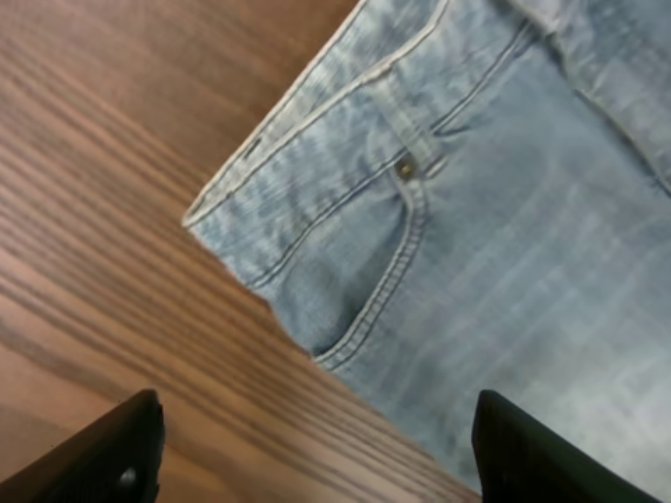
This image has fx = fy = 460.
**Question:** If the denim at x=484, y=207 were slid sideways to the nearer side edge of the photo, which edge would it reach, right or left?
**Answer:** Right

**Question:** If I drag the waistband at x=379, y=90 straight toward the denim at x=484, y=207, which way does it move in the image, right or left?
**Answer:** Right

**Question:** If the items were listed from top to bottom as they appear in the image, would the waistband at x=379, y=90 come after the denim at x=484, y=207?
**Answer:** No

